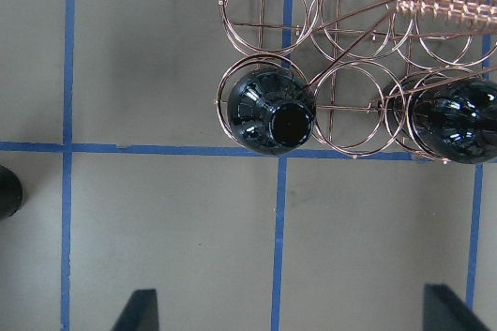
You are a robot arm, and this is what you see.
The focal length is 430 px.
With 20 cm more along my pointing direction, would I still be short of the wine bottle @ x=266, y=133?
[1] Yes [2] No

[2]

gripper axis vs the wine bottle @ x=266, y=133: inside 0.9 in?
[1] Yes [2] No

[2]

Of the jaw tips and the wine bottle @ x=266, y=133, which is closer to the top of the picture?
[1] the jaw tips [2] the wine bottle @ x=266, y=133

[2]

